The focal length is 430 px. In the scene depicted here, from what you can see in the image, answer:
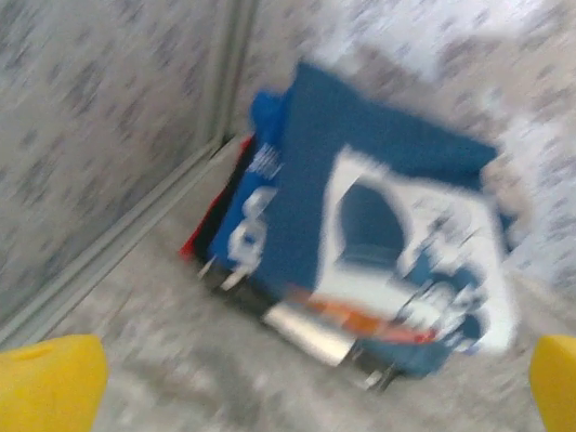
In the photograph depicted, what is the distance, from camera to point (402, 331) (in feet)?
1.085

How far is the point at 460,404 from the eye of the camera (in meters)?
0.432

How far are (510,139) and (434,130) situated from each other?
0.533 feet

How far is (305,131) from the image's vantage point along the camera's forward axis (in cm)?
33.6

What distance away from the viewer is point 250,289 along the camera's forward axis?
0.389 m

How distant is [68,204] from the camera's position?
1.366ft

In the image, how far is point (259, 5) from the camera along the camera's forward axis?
0.509 metres

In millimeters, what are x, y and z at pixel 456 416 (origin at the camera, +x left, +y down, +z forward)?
(-169, 201, 422)

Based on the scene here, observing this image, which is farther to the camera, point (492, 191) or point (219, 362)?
point (492, 191)

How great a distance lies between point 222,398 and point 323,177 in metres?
0.214

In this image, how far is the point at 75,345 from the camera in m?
0.088

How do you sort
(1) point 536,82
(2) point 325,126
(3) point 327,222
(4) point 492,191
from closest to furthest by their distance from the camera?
(3) point 327,222 < (2) point 325,126 < (1) point 536,82 < (4) point 492,191

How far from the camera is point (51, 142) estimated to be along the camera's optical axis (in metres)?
0.349

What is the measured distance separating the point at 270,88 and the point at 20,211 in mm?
338

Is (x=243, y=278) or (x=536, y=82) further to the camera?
(x=536, y=82)

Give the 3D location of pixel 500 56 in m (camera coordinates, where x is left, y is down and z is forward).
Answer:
(-0.229, -0.171, 0.436)

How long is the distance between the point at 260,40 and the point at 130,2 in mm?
217

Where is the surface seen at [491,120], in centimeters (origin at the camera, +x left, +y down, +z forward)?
(-23.9, -11.2, 48.2)

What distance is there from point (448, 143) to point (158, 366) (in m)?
0.326

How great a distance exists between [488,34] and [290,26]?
0.228m

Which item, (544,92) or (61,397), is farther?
(544,92)

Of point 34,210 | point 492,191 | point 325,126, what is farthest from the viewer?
point 492,191

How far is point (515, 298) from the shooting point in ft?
1.818
